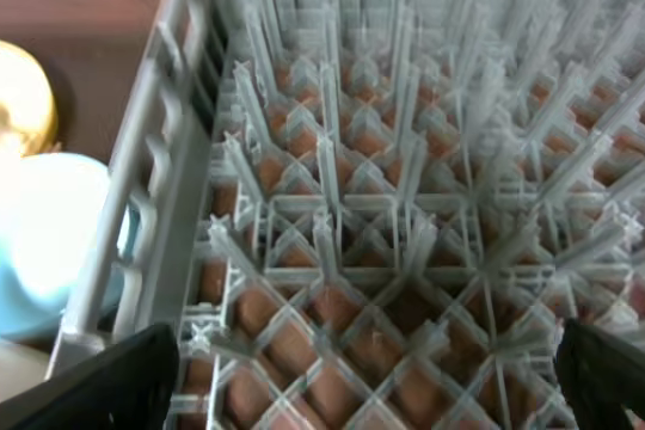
How far ahead along the tool axis is the blue bowl at (42, 239) from the TCP (centimetres)?

Around 17.4 cm

Determine the left-right offset of the blue bowl at (42, 239) from the fingertips. Use centimetres.

23.4 cm left

